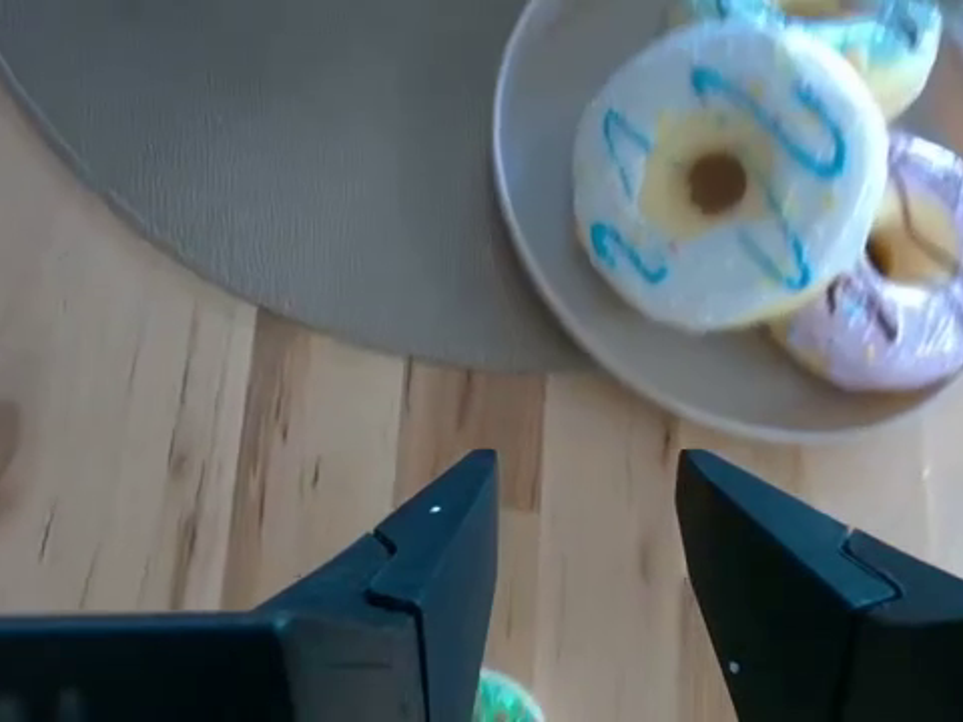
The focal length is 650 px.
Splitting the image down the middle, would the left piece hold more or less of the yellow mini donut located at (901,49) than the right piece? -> Less
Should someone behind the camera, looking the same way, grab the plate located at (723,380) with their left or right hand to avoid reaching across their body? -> Right
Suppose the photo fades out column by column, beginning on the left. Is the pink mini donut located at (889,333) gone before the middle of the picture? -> No
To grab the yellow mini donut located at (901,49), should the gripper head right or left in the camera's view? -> Right
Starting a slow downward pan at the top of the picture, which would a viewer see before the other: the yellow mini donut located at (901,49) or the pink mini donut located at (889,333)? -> The yellow mini donut
